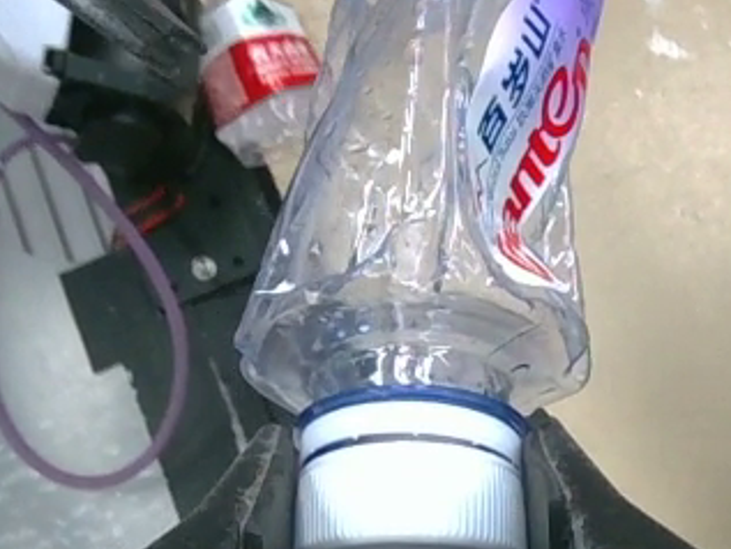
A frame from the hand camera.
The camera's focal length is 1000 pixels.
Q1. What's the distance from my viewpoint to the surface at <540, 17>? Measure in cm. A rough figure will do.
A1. around 17 cm

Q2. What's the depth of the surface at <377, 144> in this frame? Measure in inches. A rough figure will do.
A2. around 6 in

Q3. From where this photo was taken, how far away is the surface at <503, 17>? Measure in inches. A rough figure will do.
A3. around 7 in

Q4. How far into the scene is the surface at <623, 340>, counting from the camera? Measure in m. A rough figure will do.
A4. around 0.61 m

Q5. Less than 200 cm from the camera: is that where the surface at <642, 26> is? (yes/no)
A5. yes

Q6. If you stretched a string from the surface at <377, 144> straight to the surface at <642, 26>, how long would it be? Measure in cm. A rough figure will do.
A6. around 60 cm

